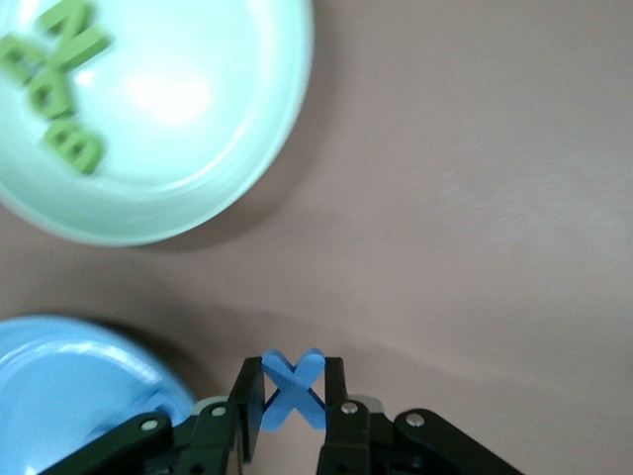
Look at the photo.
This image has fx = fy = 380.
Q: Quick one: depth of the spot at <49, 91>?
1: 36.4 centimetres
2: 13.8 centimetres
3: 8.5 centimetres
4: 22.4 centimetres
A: 4
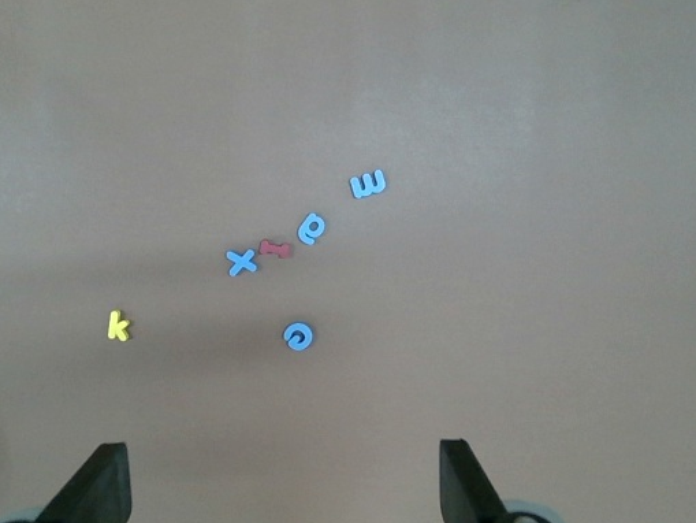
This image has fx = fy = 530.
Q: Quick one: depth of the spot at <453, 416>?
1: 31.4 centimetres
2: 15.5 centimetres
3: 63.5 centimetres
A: 3
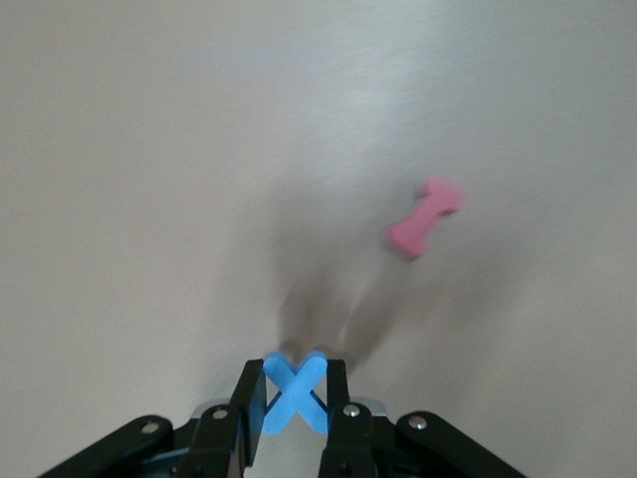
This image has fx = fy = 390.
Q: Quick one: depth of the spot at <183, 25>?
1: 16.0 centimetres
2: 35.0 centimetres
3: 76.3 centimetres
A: 1
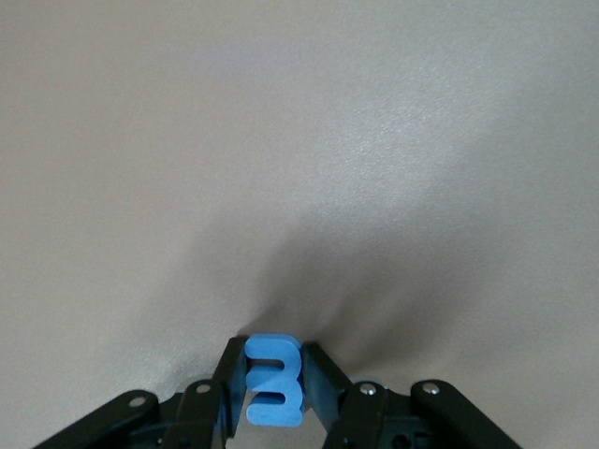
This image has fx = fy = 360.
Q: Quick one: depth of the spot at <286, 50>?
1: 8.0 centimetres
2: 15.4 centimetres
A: 2
